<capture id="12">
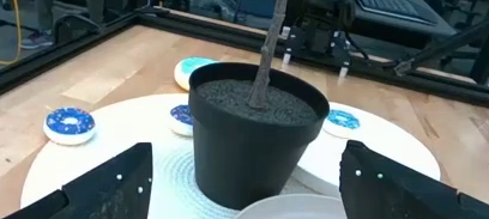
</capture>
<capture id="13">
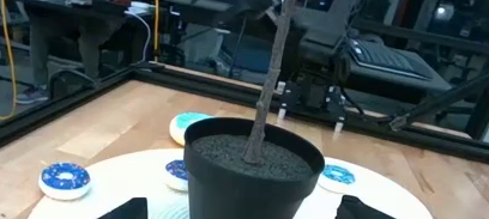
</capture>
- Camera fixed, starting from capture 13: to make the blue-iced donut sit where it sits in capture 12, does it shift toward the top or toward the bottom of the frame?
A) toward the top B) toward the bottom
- A
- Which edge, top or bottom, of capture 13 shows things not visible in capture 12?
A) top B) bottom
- A
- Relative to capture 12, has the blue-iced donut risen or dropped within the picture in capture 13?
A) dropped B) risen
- A
